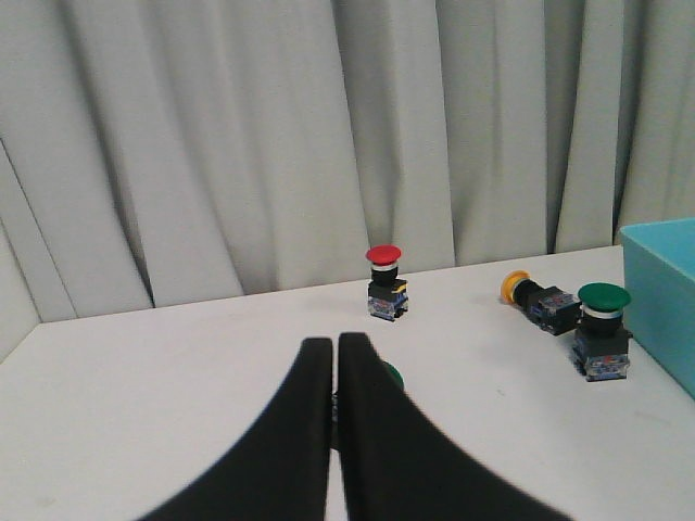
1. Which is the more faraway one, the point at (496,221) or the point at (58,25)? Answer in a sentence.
The point at (496,221) is further.
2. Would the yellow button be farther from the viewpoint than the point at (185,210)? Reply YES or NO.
NO
